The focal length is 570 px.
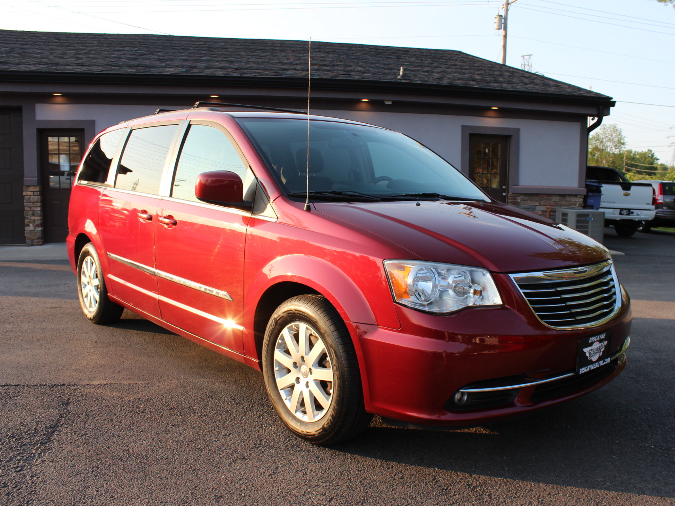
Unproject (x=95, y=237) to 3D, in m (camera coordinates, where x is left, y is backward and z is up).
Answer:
(2.07, -4.92, 0.13)

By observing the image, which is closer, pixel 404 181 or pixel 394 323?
pixel 394 323

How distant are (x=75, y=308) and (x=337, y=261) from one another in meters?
4.33

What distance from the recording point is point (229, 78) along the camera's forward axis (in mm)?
11558

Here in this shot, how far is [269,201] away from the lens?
124 inches

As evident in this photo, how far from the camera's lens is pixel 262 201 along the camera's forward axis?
3.20 meters

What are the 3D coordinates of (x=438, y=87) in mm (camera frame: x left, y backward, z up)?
(-2175, -12160, 3576)

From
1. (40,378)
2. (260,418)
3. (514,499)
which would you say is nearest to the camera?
(514,499)

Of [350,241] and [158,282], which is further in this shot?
[158,282]

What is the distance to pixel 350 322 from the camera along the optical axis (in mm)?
2609

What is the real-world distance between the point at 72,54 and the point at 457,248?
12.8 meters

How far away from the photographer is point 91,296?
17.2 feet

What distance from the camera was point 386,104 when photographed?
12352mm

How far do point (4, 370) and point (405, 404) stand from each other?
3.01 meters

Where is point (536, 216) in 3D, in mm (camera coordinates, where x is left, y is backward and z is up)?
(-1280, -3614, 238)

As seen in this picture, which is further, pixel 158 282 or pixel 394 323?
pixel 158 282

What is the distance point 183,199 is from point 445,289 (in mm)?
2022

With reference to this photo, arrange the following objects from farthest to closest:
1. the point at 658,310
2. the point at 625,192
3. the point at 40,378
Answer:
the point at 625,192, the point at 658,310, the point at 40,378

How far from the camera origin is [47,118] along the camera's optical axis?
11690mm

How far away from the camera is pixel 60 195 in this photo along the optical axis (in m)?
11.9

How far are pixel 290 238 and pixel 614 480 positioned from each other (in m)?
1.92

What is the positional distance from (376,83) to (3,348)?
9212 millimetres

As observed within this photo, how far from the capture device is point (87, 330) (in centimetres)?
510
